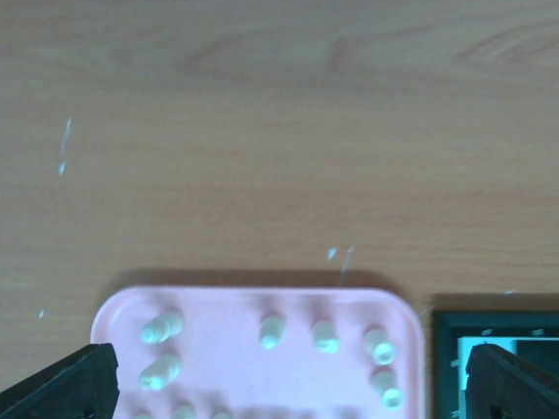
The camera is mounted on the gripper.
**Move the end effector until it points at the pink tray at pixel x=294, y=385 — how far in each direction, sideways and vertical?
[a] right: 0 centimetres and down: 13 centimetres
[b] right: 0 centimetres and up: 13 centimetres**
a

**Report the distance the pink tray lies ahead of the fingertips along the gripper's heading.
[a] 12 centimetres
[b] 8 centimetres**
a

